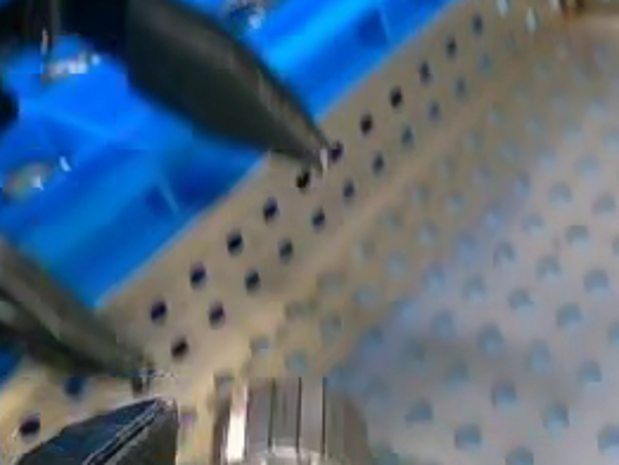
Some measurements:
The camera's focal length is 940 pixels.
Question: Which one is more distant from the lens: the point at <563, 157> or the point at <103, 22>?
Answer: The point at <563, 157> sits farther back.

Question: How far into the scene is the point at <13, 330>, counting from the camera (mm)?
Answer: Its depth is about 160 millimetres.

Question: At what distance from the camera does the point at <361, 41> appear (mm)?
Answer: Close to 290 millimetres.

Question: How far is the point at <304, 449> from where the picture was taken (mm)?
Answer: Approximately 188 millimetres.

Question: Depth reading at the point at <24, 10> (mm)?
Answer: Approximately 206 millimetres.

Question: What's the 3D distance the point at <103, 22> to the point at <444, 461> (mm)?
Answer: It comes to 125 millimetres.

